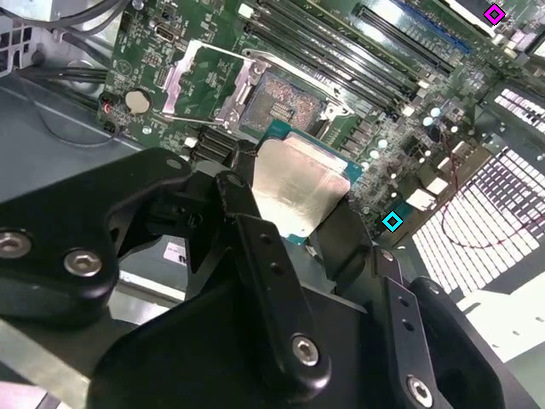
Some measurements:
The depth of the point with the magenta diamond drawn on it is 0.190 m.
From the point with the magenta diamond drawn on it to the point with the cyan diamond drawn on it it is 0.206 m.
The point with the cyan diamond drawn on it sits 0.353 m from the camera.
